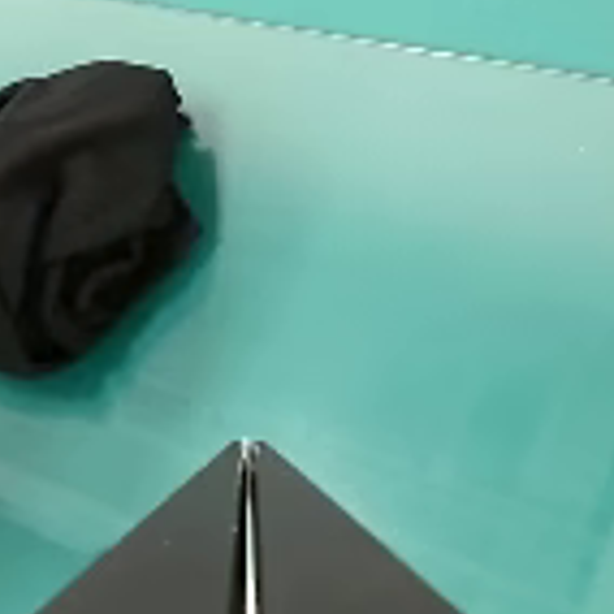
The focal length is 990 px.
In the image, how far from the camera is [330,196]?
1.958ft

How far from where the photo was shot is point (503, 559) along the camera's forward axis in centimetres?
50.0

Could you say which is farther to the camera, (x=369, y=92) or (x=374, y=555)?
(x=369, y=92)

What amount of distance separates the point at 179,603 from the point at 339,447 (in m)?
0.433

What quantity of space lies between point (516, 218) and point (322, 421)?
0.155 metres

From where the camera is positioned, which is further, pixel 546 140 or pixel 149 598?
pixel 546 140

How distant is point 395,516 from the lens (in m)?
0.519

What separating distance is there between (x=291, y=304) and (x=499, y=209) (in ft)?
0.416

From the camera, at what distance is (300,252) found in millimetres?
586

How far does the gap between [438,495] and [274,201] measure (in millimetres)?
203

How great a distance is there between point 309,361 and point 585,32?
0.250 m

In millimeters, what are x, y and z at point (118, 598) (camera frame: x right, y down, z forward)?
(-21, 32, 108)

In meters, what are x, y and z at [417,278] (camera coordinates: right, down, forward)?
(0.061, -0.016, 0.563)

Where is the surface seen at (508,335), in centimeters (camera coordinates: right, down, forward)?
(10.5, 1.5, 54.0)

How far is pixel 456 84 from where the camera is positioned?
60.8 centimetres

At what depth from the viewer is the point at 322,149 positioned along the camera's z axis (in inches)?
24.08

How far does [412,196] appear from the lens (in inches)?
23.00

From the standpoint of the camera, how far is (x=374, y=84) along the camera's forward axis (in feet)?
2.043

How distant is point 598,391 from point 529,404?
0.034m

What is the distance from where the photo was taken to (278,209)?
601 mm
